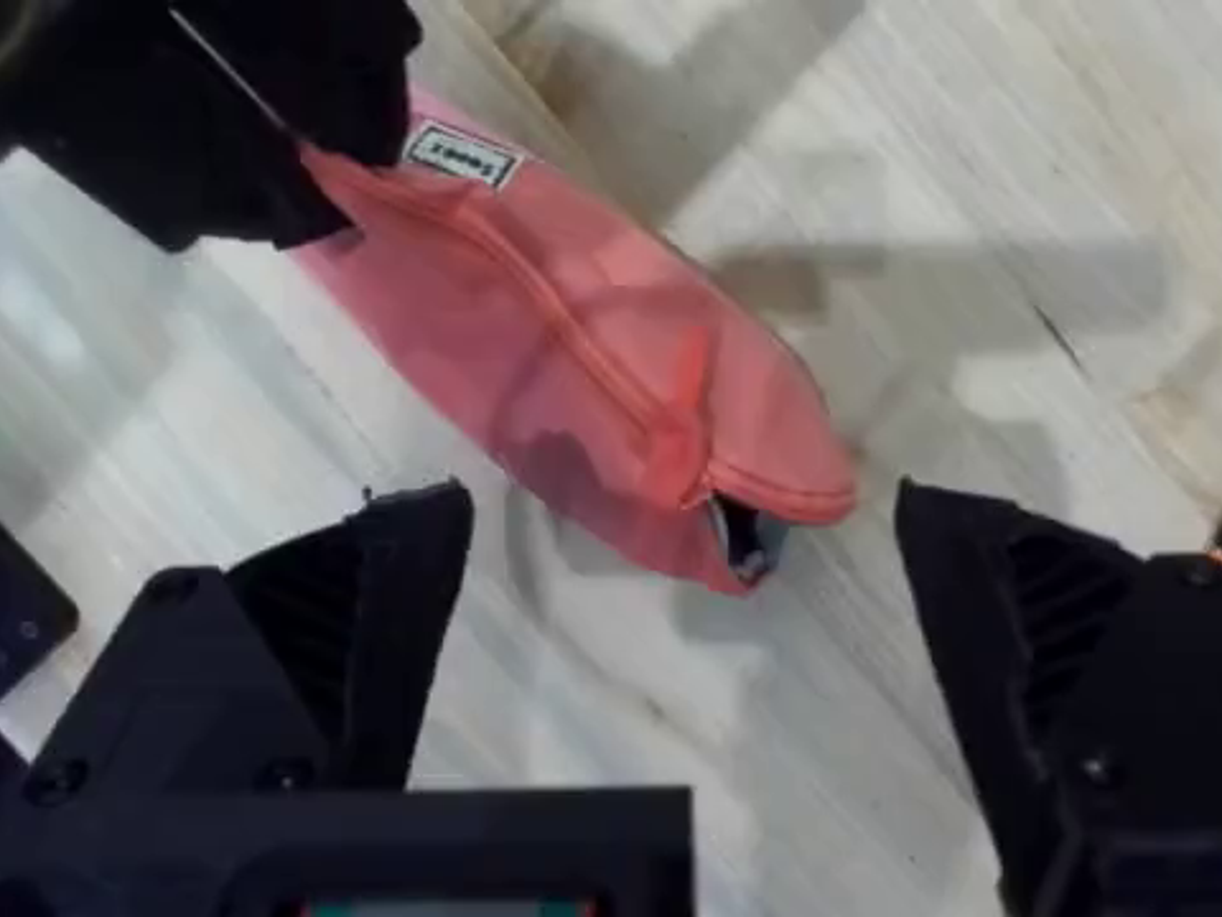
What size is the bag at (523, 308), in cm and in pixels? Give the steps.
Real size ≈ 16.8 cm
Endpoints: (335, 156), (789, 523)
Apparent size = sqrt((789 - 335)^2 + (523 - 156)^2) = 584 px
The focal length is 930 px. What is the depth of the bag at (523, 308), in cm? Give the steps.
Distance = focal length * real size / apparent size = 930 * 16.8 / 584 = 26.8 cm
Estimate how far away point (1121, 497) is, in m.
0.345
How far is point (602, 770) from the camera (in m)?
0.384
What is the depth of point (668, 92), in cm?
33.6
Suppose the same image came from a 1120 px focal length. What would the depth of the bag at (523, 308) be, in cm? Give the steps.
Distance = focal length * real size / apparent size = 1120 * 16.8 / 584 = 32.2 cm
